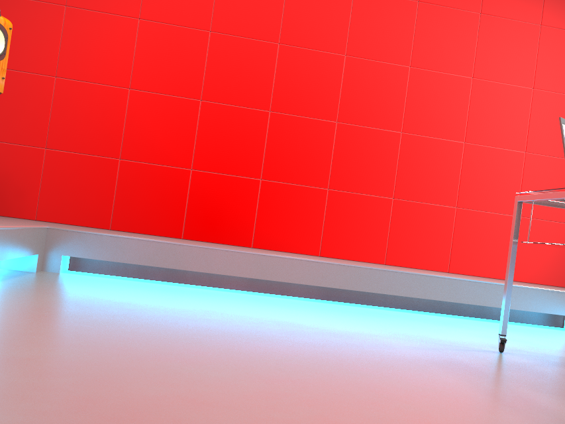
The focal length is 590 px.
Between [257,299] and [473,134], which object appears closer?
[257,299]

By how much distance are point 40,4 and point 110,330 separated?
3063 mm

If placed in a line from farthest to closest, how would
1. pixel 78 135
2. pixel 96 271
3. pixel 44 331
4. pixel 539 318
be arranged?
pixel 78 135
pixel 539 318
pixel 96 271
pixel 44 331

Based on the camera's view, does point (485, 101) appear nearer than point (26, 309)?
No

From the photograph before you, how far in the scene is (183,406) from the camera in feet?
3.99

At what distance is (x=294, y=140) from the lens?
4296 mm

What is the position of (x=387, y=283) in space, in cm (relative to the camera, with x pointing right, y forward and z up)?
(64, 354, -43)

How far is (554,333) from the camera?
348 centimetres

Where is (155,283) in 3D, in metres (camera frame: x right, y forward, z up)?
(-0.73, 3.40, -0.42)

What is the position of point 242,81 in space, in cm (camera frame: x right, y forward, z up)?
(-29, 426, 94)

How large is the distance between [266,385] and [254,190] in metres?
2.85

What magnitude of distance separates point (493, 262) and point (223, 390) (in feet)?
11.7

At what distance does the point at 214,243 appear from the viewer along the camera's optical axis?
13.8 ft

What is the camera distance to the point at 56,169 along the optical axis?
13.4ft

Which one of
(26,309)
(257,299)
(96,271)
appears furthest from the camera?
(96,271)

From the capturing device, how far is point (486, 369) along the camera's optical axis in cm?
205

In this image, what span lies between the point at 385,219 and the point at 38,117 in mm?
2561

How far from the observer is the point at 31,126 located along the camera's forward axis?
408 centimetres

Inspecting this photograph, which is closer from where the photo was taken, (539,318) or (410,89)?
(539,318)

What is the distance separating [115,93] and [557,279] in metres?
3.59

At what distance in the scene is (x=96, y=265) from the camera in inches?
139

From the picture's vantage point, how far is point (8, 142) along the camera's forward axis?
13.3 feet

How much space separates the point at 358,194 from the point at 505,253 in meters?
1.25
